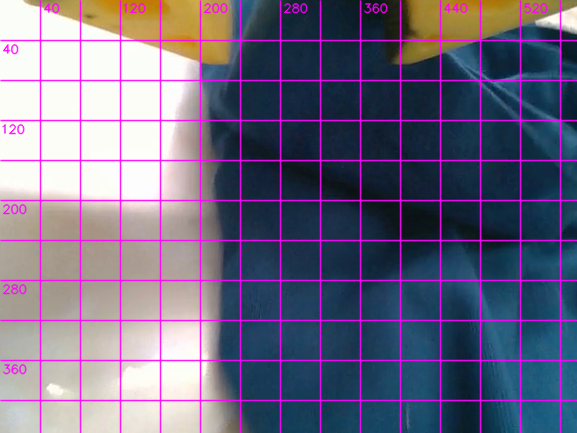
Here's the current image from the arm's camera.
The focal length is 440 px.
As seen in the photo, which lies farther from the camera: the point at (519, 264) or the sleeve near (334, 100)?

point at (519, 264)

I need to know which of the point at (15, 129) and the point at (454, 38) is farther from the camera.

point at (15, 129)

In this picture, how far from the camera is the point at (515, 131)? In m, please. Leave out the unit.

0.107

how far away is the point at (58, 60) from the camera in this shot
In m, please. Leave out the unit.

0.116

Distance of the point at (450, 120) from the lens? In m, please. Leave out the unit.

0.104

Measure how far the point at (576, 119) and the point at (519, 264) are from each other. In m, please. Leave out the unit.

0.064

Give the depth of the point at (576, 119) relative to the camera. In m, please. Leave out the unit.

0.154

